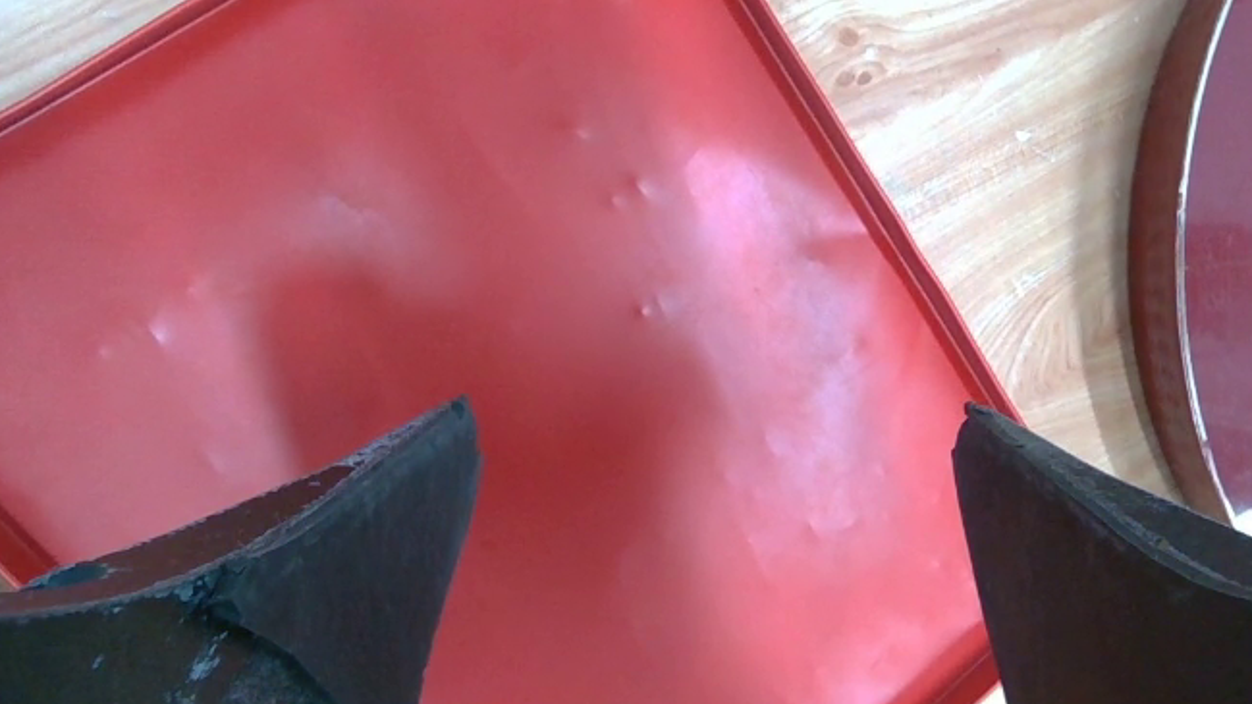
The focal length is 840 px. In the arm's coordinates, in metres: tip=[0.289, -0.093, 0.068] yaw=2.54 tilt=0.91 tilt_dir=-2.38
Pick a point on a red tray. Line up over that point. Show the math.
Red tray: at (460, 166)
Going straight down, the gripper lands at: (652, 392)
Error right in the picture ≈ -0.046 m
Error up in the picture ≈ 0.052 m
Picture right, in the arm's axes = (cos(yaw), sin(yaw)) = (cos(2.54), sin(2.54)) = (-0.824, 0.566)
Picture up, in the arm's axes = (-sin(yaw), cos(yaw)) = (-0.566, -0.824)
Move = error right × picture right + error up × picture up = -0.046 × (-0.824, 0.566) + 0.052 × (-0.566, -0.824) = (0.008, -0.069) m
New position = tip + move = (0.289, -0.093) + (0.008, -0.069) = (0.297, -0.162) m
Distance to move = √(0.008² + (-0.069)²) = 0.069 m
Already lined up (within 0.02 m)? 0.069 ≥ 0.02, so no
